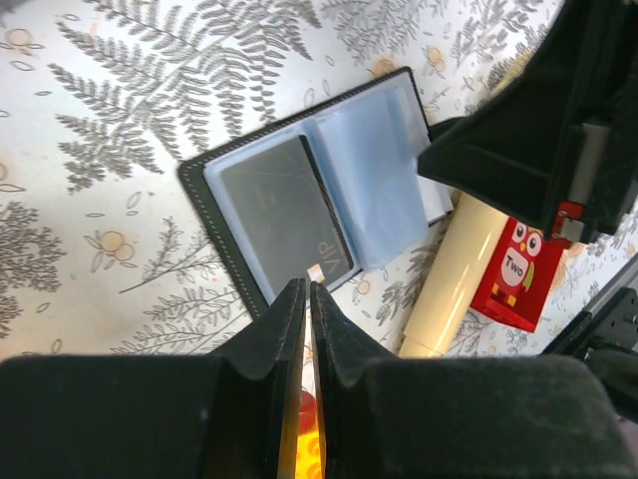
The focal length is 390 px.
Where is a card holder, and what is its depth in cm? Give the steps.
Position in the image: (311, 197)
Opposite edges: (292, 116), (357, 270)
Apparent size = sqrt((357 - 292)^2 + (270 - 116)^2) = 167 px
Physical size ≈ 9.9 cm
Distance = focal length * physical size / apparent size = 390 * 9.9 / 167 = 23.1 cm
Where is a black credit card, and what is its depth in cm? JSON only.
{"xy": [280, 200], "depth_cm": 20.8}
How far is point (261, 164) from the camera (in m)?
0.20
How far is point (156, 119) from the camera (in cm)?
18.6
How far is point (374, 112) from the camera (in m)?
0.23
